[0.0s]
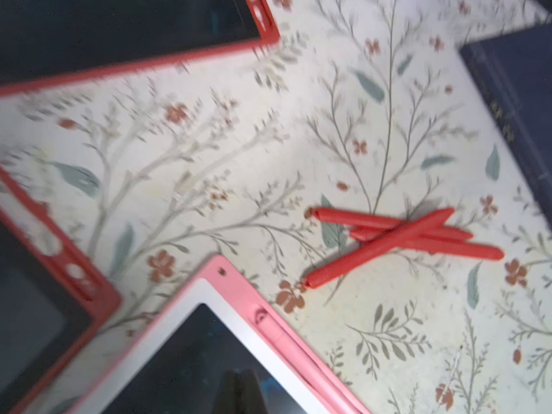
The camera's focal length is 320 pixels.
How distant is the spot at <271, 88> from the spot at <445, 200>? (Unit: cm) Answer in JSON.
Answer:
{"result_cm": 14.2}
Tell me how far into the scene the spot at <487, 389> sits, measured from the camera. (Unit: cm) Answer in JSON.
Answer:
{"result_cm": 20.7}
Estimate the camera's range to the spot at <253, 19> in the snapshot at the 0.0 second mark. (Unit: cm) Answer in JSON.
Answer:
{"result_cm": 22.9}
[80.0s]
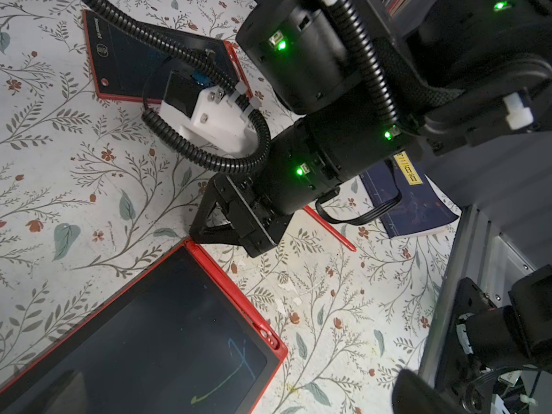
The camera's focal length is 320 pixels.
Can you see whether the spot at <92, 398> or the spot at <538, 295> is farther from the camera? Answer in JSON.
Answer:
{"result": "spot at <538, 295>"}
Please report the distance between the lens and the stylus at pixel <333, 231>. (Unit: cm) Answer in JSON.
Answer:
{"result_cm": 42.9}
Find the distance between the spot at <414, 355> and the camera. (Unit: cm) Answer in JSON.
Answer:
{"result_cm": 40.1}
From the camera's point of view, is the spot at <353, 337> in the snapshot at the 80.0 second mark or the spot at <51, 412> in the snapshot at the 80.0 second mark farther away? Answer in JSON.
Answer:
{"result": "spot at <353, 337> in the snapshot at the 80.0 second mark"}
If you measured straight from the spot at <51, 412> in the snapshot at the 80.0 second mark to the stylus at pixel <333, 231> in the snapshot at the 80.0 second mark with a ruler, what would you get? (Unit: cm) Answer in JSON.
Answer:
{"result_cm": 37.9}
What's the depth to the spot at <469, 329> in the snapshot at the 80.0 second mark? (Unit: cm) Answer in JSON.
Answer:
{"result_cm": 44.5}
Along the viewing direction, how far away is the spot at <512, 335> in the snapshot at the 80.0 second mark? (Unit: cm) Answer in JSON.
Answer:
{"result_cm": 40.2}
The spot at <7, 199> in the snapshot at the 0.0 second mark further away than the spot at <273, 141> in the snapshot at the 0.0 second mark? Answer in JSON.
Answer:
{"result": false}
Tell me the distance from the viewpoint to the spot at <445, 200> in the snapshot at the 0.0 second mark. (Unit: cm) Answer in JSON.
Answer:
{"result_cm": 23.9}
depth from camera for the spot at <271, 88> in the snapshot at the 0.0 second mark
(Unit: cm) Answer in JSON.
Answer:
{"result_cm": 22.1}
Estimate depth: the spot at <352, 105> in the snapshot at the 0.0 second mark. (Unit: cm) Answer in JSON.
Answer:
{"result_cm": 23.8}
